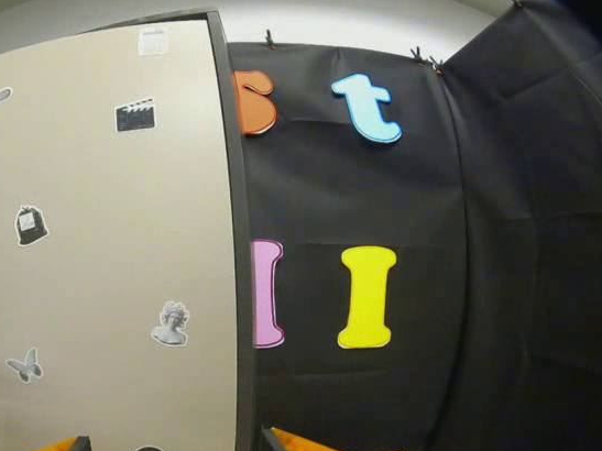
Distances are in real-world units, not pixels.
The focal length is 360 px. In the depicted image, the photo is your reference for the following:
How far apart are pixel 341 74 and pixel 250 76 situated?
258mm

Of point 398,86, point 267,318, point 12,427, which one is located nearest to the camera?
point 12,427

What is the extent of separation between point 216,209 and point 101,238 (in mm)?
109

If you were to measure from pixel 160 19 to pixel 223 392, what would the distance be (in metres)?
0.457

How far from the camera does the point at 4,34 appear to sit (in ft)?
2.735

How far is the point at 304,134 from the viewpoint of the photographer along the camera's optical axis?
2.842ft

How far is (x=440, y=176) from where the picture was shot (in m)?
0.897

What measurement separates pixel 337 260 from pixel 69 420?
681 millimetres

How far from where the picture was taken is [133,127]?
0.298 meters

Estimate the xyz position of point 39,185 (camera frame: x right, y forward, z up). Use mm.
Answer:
(-250, 277, 56)

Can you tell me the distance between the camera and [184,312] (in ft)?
0.898

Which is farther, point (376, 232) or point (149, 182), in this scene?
point (376, 232)

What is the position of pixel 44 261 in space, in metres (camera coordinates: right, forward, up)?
(-0.237, 0.265, -0.032)

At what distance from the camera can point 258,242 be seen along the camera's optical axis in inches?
32.00

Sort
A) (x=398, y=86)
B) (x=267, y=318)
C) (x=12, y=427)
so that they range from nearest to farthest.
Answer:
1. (x=12, y=427)
2. (x=267, y=318)
3. (x=398, y=86)

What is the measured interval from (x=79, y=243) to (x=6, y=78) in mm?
281

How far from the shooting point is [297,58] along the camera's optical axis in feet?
2.983

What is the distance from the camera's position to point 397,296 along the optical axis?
84.2 centimetres

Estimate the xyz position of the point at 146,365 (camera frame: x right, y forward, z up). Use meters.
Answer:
(-0.129, 0.263, -0.140)

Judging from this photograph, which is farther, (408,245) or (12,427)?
(408,245)

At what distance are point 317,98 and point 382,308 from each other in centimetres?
61.1

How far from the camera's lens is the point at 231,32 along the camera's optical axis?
36.82 inches
